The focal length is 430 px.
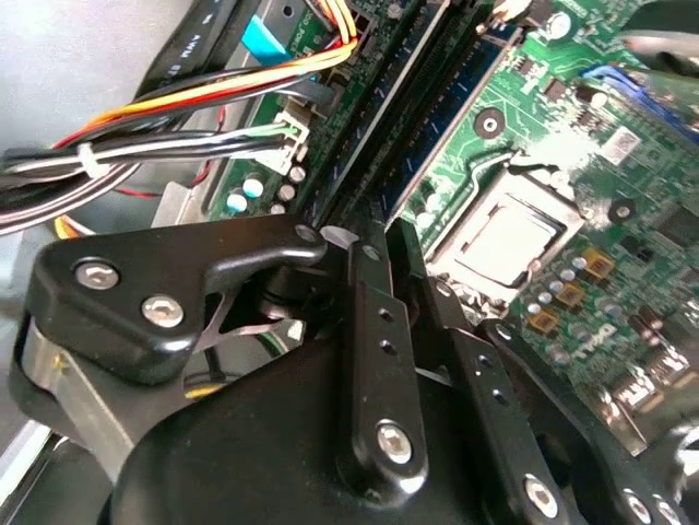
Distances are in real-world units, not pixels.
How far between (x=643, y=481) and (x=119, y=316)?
103 millimetres

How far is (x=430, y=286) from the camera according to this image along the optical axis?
0.415ft

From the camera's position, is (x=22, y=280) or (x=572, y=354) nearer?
(x=22, y=280)

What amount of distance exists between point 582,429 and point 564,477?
1.1cm

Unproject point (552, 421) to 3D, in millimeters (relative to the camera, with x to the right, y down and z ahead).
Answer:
(47, 37, 98)

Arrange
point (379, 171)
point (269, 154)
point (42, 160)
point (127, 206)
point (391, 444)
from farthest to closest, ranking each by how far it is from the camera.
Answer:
point (127, 206) > point (379, 171) > point (269, 154) > point (42, 160) > point (391, 444)

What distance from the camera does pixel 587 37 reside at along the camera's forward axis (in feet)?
0.49

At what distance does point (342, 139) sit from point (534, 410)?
0.11 metres

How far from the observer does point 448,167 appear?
6.91 inches

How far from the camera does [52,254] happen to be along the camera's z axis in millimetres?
72

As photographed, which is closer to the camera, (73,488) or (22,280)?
(22,280)

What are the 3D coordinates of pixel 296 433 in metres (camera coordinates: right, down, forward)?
(-0.008, 0.027, 0.067)

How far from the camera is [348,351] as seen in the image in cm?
8.5

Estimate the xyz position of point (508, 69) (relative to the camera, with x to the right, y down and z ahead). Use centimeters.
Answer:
(5.8, -6.9, 15.6)

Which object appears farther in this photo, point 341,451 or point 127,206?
point 127,206

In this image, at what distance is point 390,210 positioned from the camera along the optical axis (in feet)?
0.51

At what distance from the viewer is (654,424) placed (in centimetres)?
23.1

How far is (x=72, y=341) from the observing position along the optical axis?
69 millimetres

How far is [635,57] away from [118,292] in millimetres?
162

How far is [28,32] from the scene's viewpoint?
0.16 metres

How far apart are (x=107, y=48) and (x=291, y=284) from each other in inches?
5.11

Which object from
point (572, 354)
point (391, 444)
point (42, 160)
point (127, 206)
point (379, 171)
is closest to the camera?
point (391, 444)

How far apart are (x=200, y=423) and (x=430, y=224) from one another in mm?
143
